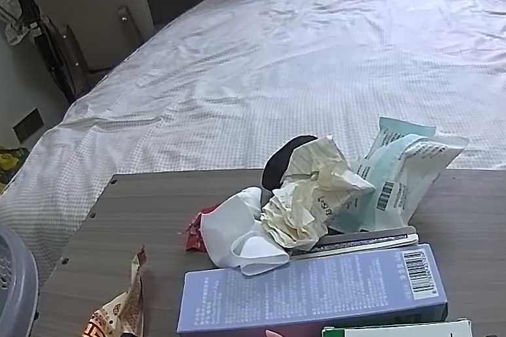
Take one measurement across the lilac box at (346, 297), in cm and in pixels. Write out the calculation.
Real size: about 15.0 cm
Opposite edges: (178, 318), (442, 286)
Size in the image = sqrt((442 - 178)^2 + (318 - 286)^2) = 266 px
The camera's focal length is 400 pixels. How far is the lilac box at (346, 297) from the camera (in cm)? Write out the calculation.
Distance from the camera = focal length * real size / size in the image = 400 * 15.0 / 266 = 22.6 cm
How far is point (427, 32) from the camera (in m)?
0.837
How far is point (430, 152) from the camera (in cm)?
28.1
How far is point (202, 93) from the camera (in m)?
0.704
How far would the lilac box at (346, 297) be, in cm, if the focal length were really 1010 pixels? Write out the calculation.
Distance from the camera = focal length * real size / size in the image = 1010 * 15.0 / 266 = 57.0 cm
